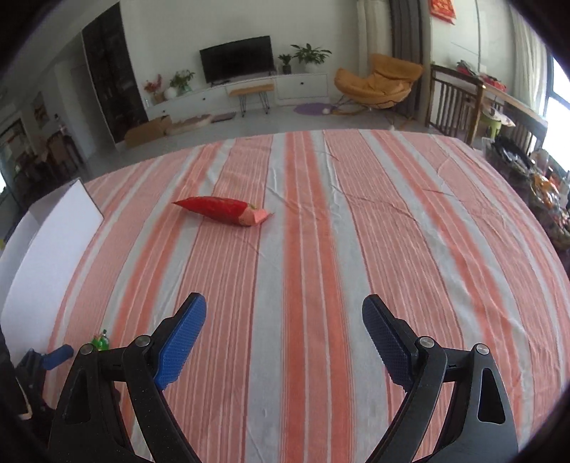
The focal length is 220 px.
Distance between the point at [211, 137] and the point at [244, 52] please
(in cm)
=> 125.3 centimetres.
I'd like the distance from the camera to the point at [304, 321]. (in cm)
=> 17.7 centimetres.
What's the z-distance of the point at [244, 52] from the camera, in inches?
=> 75.4 inches.
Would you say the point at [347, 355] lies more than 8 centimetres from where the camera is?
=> Yep.
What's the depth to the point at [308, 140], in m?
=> 0.411 metres.
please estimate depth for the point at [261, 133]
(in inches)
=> 69.8 inches.
